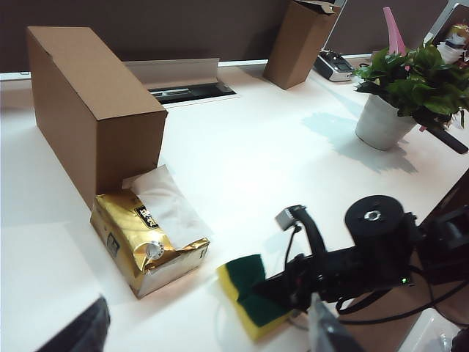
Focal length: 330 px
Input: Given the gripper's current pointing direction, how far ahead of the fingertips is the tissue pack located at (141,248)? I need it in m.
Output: 0.244
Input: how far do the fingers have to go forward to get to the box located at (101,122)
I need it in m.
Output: 0.293
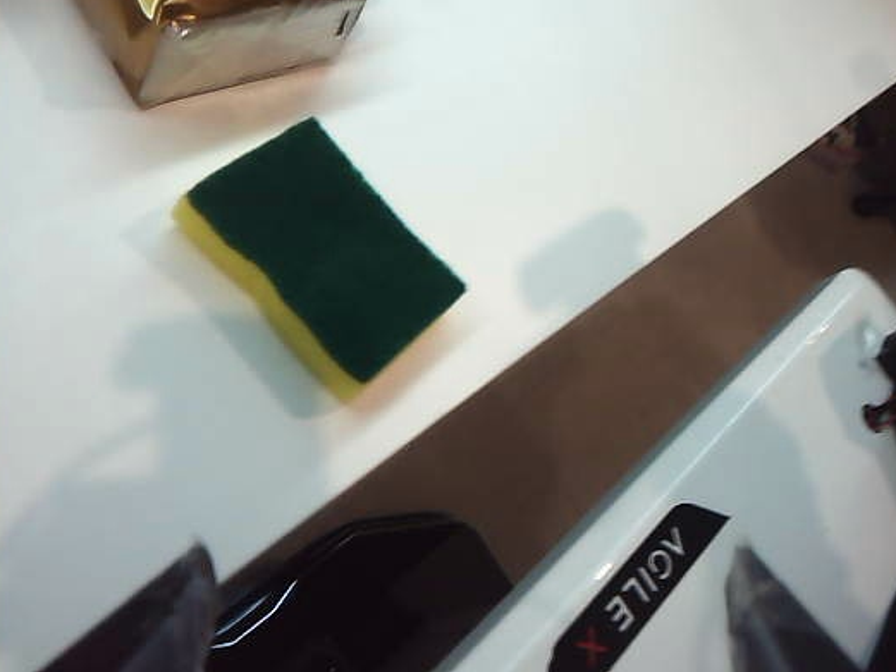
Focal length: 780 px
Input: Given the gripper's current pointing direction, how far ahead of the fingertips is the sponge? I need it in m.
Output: 0.221
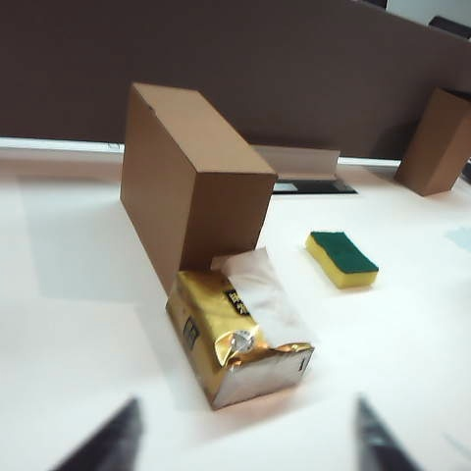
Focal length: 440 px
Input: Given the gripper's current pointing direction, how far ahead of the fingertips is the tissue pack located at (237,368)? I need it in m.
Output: 0.221
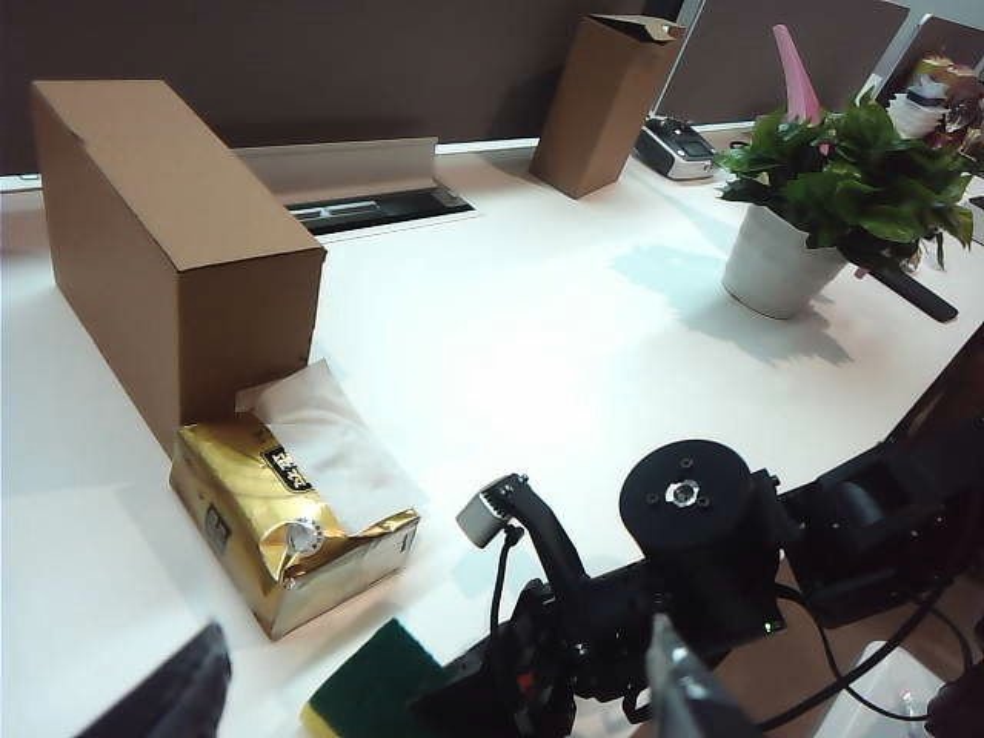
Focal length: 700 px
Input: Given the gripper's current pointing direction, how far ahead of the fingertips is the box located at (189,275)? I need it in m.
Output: 0.295
